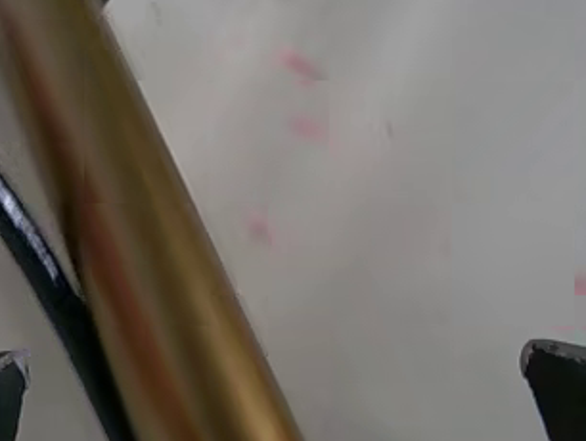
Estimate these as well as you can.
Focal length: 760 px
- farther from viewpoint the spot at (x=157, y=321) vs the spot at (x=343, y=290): the spot at (x=343, y=290)
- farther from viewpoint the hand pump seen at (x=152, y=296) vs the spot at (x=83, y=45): the spot at (x=83, y=45)
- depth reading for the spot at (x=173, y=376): 12 centimeters
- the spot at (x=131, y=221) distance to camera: 13 centimeters
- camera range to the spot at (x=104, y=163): 13 centimeters
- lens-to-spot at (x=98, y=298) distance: 13 centimeters
